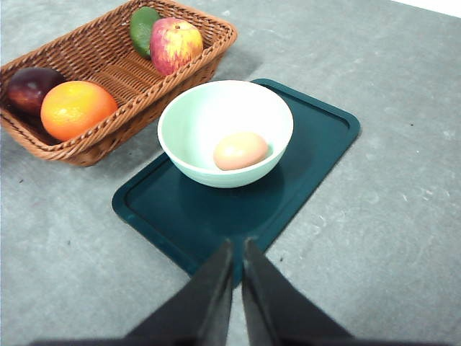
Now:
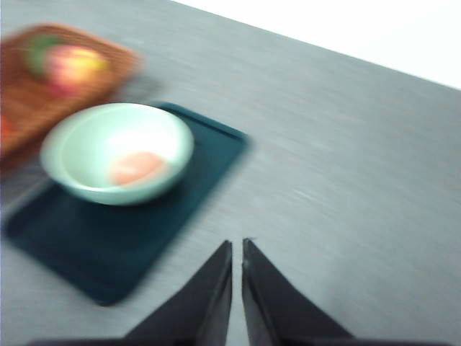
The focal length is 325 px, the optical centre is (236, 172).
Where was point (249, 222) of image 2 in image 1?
[359, 217]
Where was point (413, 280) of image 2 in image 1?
out of view
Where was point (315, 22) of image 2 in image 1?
out of view
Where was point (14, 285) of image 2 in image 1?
[125, 259]
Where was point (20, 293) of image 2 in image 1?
[130, 268]
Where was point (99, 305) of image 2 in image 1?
hidden
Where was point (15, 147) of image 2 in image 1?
[124, 123]
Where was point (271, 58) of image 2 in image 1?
[380, 27]
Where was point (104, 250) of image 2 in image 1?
[207, 232]
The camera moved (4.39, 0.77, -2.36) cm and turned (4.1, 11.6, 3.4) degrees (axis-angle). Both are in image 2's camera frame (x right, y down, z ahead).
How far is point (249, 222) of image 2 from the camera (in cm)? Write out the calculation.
Same point in image 1: (359, 217)
Lens distortion: small
Corrected for the turn = (359, 217) rotated by (-4.1, -11.6, -3.4) degrees = (292, 233)
Parallax in x = 292 − 249 = 43 px
Pixels from centre = 292 − 236 = 56 px
Depth = (focal length × move right − pixels from centre × move ahead) ÷ parallax = (325 × 4.39 − 56 × (-2.36)) ÷ 43 = (1426.75 − (-132.16)) ÷ 43 = 1558.91 ÷ 43 = 36.3 cm
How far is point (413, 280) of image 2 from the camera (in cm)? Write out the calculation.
Same point in image 1: out of view, so can't triangulate
Depth by eye ≈ 33.5 cm
